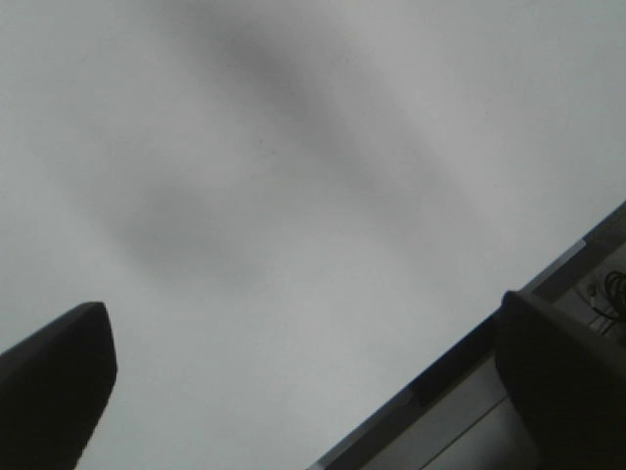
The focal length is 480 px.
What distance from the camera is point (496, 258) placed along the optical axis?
10.47 inches

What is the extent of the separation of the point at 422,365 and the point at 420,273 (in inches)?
1.98

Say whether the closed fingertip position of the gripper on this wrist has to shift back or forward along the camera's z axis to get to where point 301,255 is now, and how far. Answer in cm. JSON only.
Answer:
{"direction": "forward", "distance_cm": 13.0}

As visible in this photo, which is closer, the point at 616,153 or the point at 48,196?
the point at 48,196

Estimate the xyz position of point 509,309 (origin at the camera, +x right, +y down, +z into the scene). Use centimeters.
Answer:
(4.7, 2.3, 11.6)

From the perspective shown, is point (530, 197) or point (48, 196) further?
point (530, 197)

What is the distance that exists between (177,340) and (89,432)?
141 mm

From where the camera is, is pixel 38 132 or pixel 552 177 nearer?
pixel 38 132

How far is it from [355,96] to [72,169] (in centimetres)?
14.4

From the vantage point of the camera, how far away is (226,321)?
250 millimetres

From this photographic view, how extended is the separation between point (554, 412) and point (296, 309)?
0.539 ft

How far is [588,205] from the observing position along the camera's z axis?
0.885 feet

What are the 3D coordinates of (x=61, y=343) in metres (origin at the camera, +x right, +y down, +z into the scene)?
(-0.050, 0.026, 0.097)

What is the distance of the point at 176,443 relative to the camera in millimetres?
251

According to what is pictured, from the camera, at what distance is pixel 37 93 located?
0.757 ft

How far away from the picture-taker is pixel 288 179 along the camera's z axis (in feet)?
0.808

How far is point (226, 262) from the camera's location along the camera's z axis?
0.810 ft

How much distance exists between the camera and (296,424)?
0.258 meters

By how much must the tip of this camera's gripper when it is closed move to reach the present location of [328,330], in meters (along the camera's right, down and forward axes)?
(0.009, 0.030, 0.135)

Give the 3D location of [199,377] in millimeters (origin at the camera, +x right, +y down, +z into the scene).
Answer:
(-58, 84, 250)

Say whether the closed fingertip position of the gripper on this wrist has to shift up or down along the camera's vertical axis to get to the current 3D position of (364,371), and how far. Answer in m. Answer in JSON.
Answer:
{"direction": "down", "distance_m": 0.053}

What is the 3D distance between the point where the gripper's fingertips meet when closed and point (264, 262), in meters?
0.131

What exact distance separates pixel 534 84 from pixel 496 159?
0.145ft

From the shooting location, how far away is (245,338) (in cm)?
25.1

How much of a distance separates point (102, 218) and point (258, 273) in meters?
0.081
